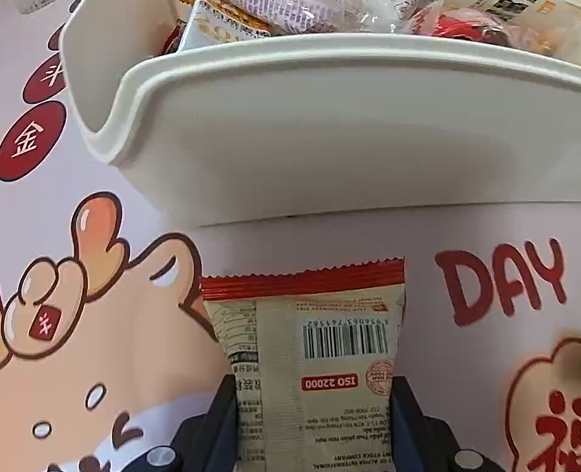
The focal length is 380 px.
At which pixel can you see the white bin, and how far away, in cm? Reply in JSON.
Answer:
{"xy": [373, 145], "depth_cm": 11.2}

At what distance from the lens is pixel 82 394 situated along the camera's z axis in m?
0.124

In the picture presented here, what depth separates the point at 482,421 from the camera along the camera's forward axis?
0.116 m

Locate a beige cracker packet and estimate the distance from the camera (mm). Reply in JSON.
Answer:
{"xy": [311, 367], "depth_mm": 106}

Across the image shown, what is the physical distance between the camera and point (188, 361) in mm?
130

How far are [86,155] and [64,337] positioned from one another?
97mm

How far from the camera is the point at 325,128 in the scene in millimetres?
103

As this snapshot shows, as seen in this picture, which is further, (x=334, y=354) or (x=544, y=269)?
(x=544, y=269)

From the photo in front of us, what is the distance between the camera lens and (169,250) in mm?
151

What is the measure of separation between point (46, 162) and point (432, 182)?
0.648 ft

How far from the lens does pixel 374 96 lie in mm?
92

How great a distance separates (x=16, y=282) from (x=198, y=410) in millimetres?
111

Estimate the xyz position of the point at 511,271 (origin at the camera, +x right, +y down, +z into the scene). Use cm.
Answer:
(9.6, 1.3, 14.4)

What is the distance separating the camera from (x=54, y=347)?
5.22 inches

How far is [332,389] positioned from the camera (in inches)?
4.04

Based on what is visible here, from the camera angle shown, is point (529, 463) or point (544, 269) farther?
point (544, 269)

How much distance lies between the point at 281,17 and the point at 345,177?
86 millimetres

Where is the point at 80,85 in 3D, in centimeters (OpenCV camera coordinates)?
(-6.3, -4.8, 9.6)

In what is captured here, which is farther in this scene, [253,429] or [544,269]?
[544,269]
